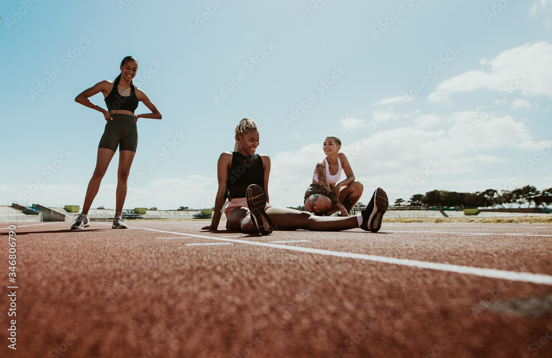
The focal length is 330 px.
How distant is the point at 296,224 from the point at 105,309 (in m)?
2.84

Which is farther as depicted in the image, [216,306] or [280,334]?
[216,306]

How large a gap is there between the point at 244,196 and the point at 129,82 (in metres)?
2.41

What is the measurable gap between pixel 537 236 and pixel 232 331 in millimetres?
3019

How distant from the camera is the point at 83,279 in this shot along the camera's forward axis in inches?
45.3

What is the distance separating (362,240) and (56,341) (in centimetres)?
191

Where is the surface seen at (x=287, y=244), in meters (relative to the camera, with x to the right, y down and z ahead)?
(0.07, 0.41, 2.08)

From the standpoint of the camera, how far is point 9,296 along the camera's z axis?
1.00 m

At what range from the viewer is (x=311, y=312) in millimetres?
780

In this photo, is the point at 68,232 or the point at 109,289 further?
the point at 68,232

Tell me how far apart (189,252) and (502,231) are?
11.4 ft

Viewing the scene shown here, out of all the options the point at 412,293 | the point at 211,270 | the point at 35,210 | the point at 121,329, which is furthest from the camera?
the point at 35,210

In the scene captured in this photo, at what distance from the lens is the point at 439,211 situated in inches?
1741

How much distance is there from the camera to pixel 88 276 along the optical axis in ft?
3.93

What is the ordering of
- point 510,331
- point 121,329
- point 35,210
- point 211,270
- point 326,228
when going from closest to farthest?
1. point 510,331
2. point 121,329
3. point 211,270
4. point 326,228
5. point 35,210

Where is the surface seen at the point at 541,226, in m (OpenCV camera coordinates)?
(3.92, 0.71, 4.86)

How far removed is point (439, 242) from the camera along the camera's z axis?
6.96 feet

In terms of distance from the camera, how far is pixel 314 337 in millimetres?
663

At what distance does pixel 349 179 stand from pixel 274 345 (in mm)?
5182

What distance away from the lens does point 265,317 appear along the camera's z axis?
76 cm

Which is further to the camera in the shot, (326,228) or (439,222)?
(439,222)

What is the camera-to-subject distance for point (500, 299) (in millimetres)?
812

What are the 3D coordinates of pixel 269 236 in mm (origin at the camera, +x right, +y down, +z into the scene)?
(-59, 495, 2822)
